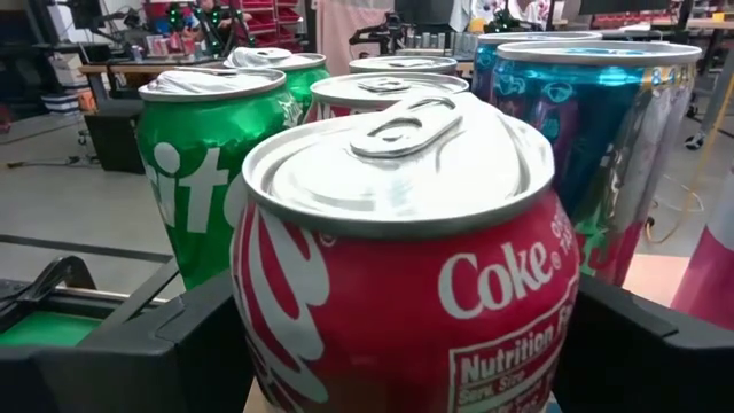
Input: What is the projected distance from the fingertips to the Coca-Cola can seen at [345, 98] along the approach direction? Answer in mm. Format: JSON
Output: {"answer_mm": 18}
Input: What is the projected distance from the fingertips to the Sprite can seen at [215, 110] along the approach direction? Answer in mm. Format: JSON
Output: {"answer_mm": 31}
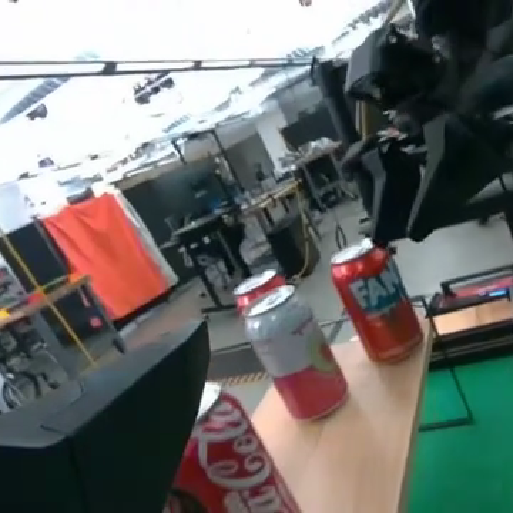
Input: What is the projected distance from the fingertips to the Coca-Cola can seen at [270, 277] along the approach direction? Answer in mm. Format: JSON
Output: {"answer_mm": 393}
